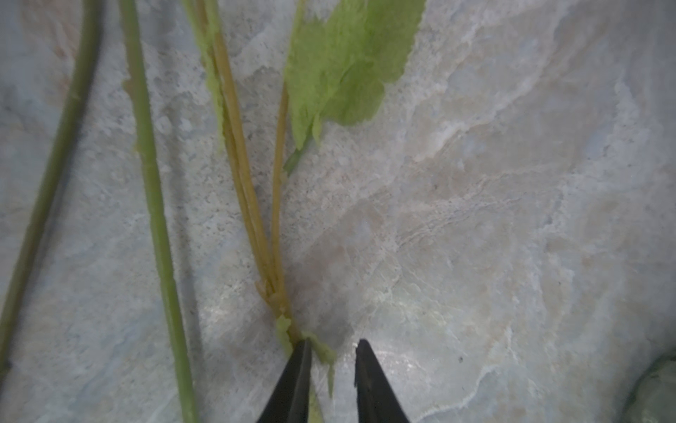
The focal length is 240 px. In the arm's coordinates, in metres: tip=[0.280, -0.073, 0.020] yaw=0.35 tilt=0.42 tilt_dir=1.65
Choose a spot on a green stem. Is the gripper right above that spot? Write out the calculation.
Green stem: at (158, 219)
Spot straight below the gripper: (327, 337)
Offset right in the image ~ -0.062 m
Offset up in the image ~ 0.050 m
Image right, in the arm's axes = (cos(yaw), sin(yaw)) = (cos(0.35), sin(0.35)) = (0.939, 0.343)
Image up, in the arm's axes = (-sin(yaw), cos(yaw)) = (-0.343, 0.939)
Move = offset right * image right + offset up * image up = -0.062 * (0.939, 0.343) + 0.050 * (-0.343, 0.939) = (-0.075, 0.026) m
Goal = tip + move = (0.280, -0.073) + (-0.075, 0.026) = (0.205, -0.047) m
Length of the move = sqrt((-0.075)**2 + 0.026**2) = 0.079 m
Lined up (within 0.02 m)? 0.079 >= 0.02, so no
